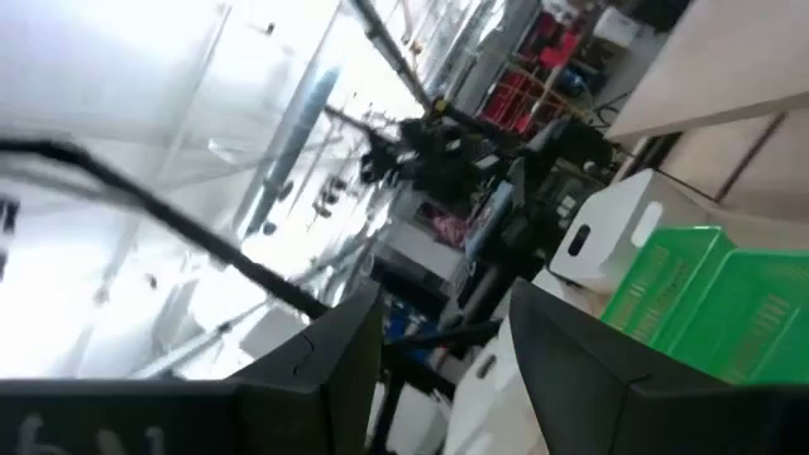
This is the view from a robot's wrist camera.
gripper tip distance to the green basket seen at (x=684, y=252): 0.43 m
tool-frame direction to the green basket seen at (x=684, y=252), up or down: down
